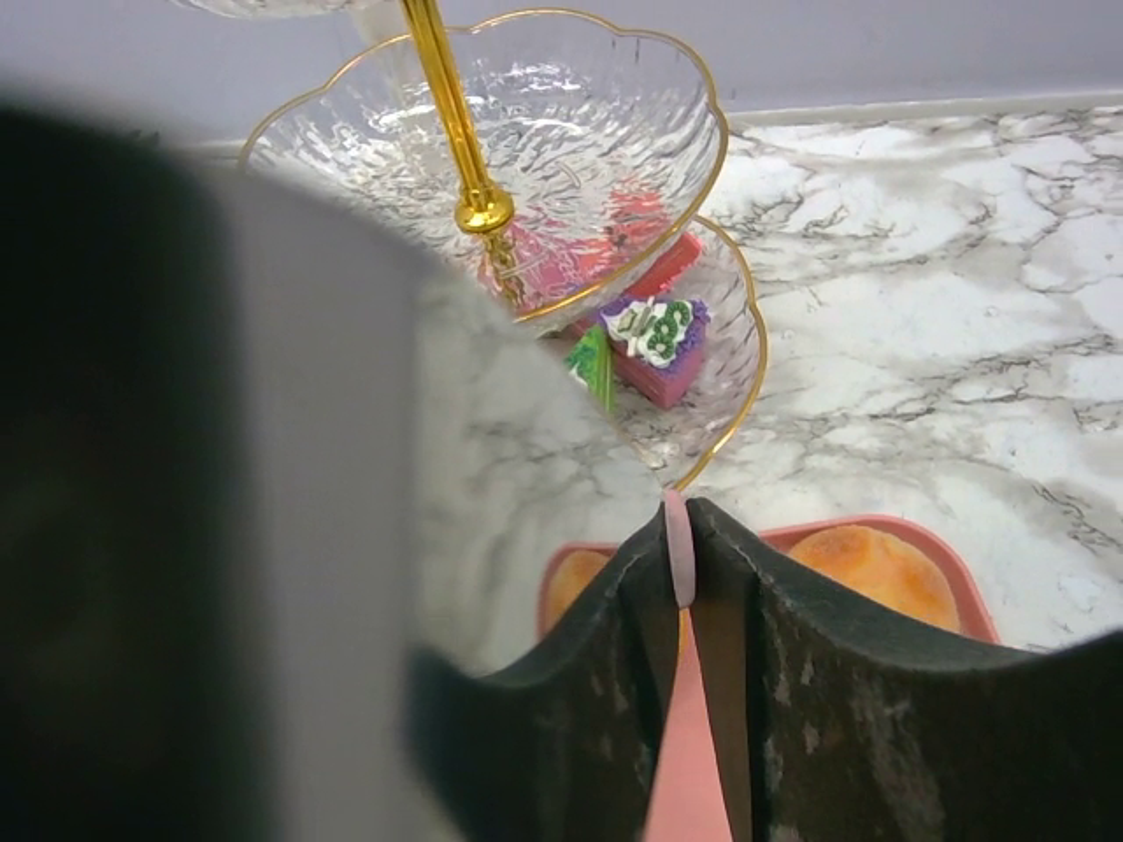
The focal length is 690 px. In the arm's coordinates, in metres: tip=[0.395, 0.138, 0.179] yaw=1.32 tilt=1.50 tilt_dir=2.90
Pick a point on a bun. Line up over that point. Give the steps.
Bun: at (867, 560)
Where the gripper would land: (619, 705)
Offset right in the picture ≈ 0.100 m
Offset up in the picture ≈ 0.037 m
Picture right, in the arm's axes = (cos(yaw), sin(yaw)) = (cos(1.32), sin(1.32)) = (0.248, 0.969)
Picture up, in the arm's axes = (-sin(yaw), cos(yaw)) = (-0.969, 0.248)
Move = offset right × picture right + offset up × picture up = 0.100 × (0.248, 0.969) + 0.037 × (-0.969, 0.248) = (-0.011, 0.106) m
New position = tip + move = (0.395, 0.138) + (-0.011, 0.106) = (0.384, 0.244) m
Distance to move = √((-0.011)² + 0.106²) = 0.107 m
Lined up already (within 0.02 m)? 0.107 ≥ 0.02, so no
